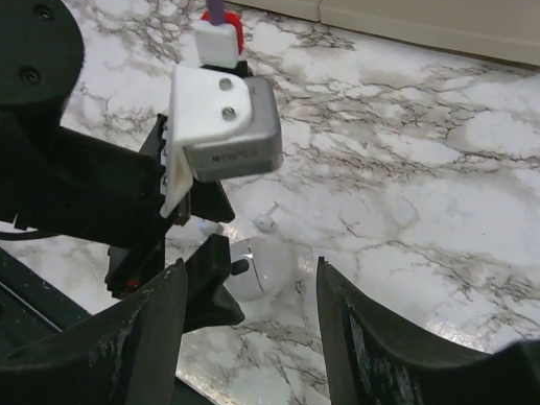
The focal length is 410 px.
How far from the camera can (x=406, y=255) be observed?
354 millimetres

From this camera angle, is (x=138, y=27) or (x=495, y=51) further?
(x=138, y=27)

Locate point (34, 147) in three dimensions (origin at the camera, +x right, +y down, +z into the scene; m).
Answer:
(-0.091, -0.021, 0.159)

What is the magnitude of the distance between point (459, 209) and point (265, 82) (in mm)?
251

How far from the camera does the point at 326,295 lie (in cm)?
12.6

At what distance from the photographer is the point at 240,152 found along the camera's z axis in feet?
0.57

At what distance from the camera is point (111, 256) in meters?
0.25

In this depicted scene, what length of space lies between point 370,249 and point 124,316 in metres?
0.29

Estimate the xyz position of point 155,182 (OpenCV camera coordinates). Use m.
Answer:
(-0.061, -0.011, 0.218)

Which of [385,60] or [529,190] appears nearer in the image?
[529,190]

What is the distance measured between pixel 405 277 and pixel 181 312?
0.841 feet

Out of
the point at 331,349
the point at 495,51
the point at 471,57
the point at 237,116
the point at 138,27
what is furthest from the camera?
the point at 138,27

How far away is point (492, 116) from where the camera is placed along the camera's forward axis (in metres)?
0.39

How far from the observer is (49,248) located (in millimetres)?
442

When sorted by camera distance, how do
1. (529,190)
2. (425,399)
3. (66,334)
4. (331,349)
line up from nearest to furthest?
(425,399)
(66,334)
(331,349)
(529,190)

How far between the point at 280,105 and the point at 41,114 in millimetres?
325

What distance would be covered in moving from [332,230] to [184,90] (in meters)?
0.23

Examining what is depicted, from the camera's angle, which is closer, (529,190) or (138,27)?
(529,190)

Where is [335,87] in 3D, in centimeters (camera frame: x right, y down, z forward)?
(6.9, -12.1, 43.6)

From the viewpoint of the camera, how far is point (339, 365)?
0.10 meters

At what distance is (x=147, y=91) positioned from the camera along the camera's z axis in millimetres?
496

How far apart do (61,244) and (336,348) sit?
1.360 ft

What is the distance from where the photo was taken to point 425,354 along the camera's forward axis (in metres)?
0.07
